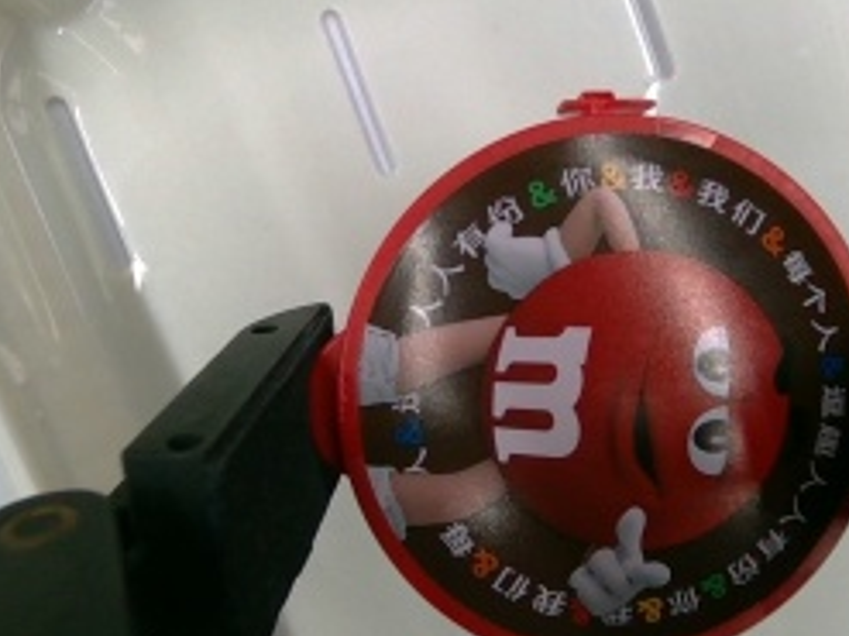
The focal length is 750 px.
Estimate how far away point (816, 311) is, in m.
0.078
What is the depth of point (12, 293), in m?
0.124
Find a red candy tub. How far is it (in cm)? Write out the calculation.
Location: (610, 400)
Edges: (417, 586), (806, 197)
Span in pixels = √((806 - 417)² + (586 - 197)²) = 550 px
Physical span ≈ 5.7 cm
Depth = focal length × physical span / span in pixels = 750 × 5.7 / 550 = 7.8 cm
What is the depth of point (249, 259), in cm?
15.2
